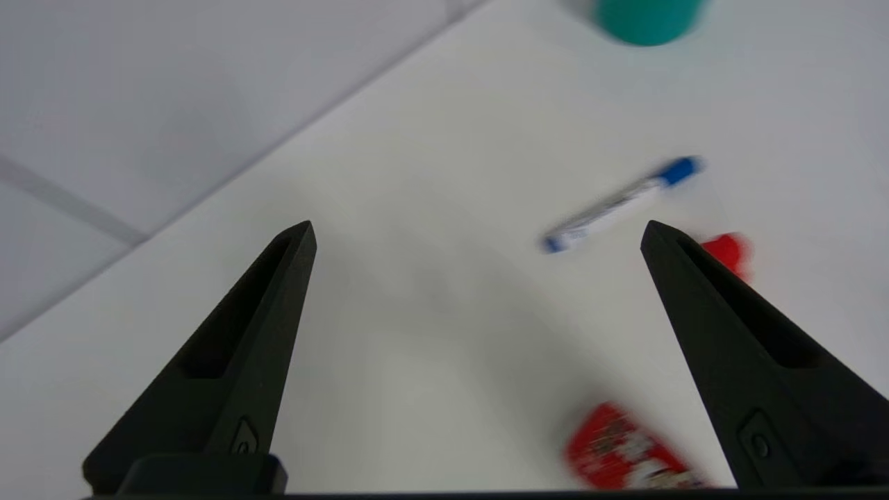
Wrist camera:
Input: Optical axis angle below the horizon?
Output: approximately 64 deg
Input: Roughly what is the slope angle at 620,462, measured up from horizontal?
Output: approximately 2 deg
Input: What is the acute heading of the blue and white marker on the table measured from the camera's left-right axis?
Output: approximately 27 deg
